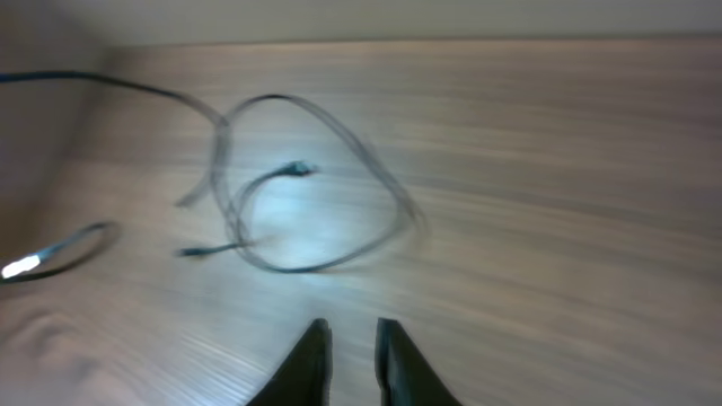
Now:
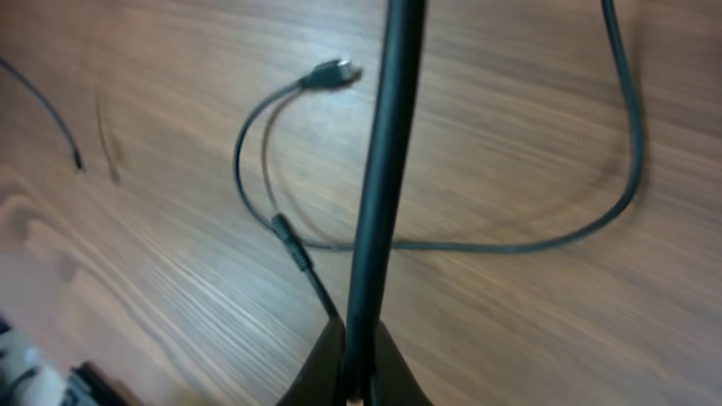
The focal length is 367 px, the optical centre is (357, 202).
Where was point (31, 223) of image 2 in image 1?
[51, 339]
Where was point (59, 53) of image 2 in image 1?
[101, 206]
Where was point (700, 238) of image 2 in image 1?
[486, 243]
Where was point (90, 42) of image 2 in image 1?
[128, 196]
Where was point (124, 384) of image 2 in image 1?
out of view
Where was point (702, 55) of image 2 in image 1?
[463, 163]
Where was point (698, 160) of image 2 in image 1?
[475, 207]
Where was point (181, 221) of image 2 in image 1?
[191, 305]
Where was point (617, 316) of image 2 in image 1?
[462, 294]
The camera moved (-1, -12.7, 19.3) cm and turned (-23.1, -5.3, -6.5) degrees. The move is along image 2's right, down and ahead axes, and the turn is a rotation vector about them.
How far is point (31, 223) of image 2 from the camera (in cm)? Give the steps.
Same point in image 1: (51, 339)
Lens distortion: small
With the camera's turn undone = (51, 339) rotated by (23.1, 5.3, 6.5) degrees = (112, 152)
Disparity in x = 112 − 31 = 81 px
Pixels from centre = 112 − 357 = -245 px
Depth = (focal length × move right − pixels from centre × move ahead) ÷ disparity = (367 × (-1) − (-245) × 19.3) ÷ 81 = (-367 − (-4728.5)) ÷ 81 = 4361.5 ÷ 81 = 53.8 cm
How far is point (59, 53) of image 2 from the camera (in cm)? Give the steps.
Same point in image 1: (101, 206)
Lens distortion: small
With the camera's turn undone = (101, 206) rotated by (23.1, 5.3, 6.5) degrees = (137, 25)
Disparity in x = 137 − 59 = 78 px
Pixels from centre = 137 − 357 = -220 px
Depth = (focal length × move right − pixels from centre × move ahead) ÷ disparity = (367 × (-1) − (-220) × 19.3) ÷ 78 = (-367 − (-4246)) ÷ 78 = 3879 ÷ 78 = 49.7 cm
